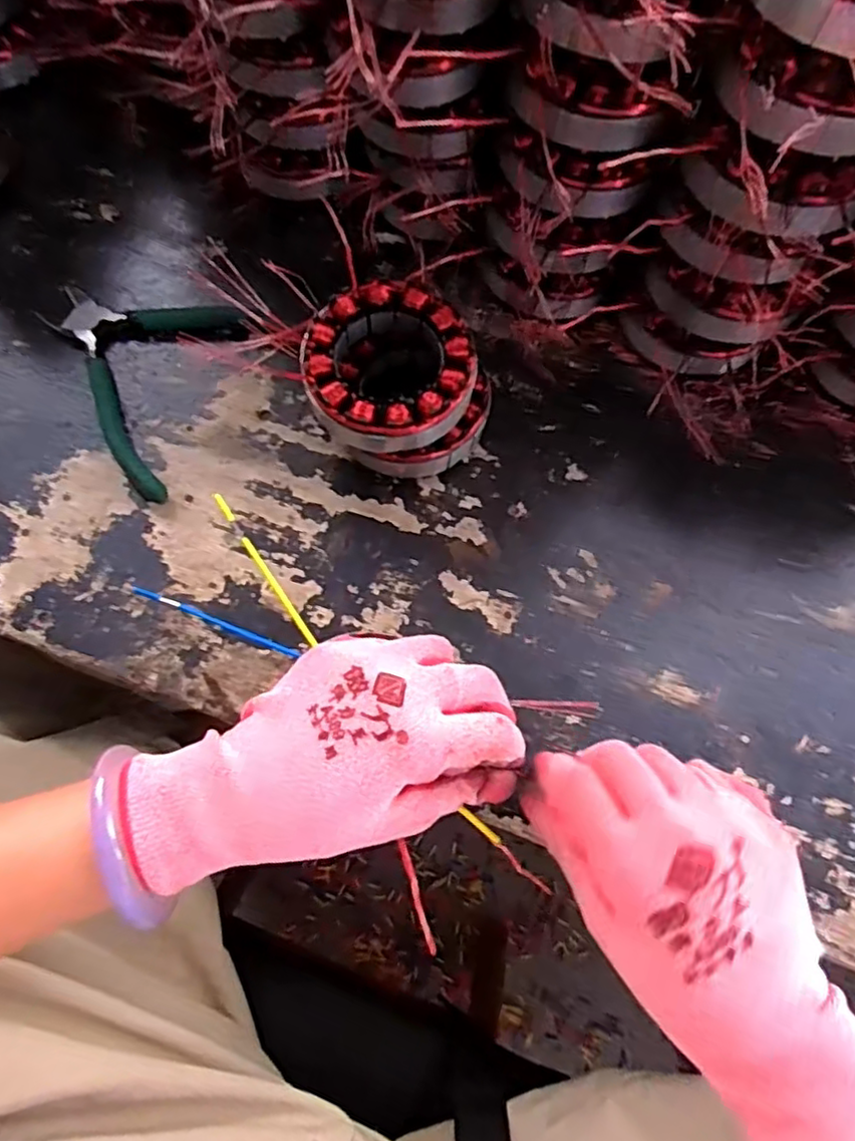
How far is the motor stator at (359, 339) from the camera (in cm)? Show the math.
Opposite edges: (299, 364), (478, 364)
True size across the view: about 9.2 cm
Size in pixels = 478 - 299 = 179 px
Focal length: about 660 px
Distance from the camera = focal length * true size / size in pixels = 660 * 9.2 / 179 = 33.9 cm
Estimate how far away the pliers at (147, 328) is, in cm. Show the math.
Opposite edges: (158, 308), (158, 504)
True size across the view: about 11.4 cm
Size in pixels = 504 - 308 = 196 px
Distance from the camera = focal length * true size / size in pixels = 660 * 11.4 / 196 = 38.4 cm
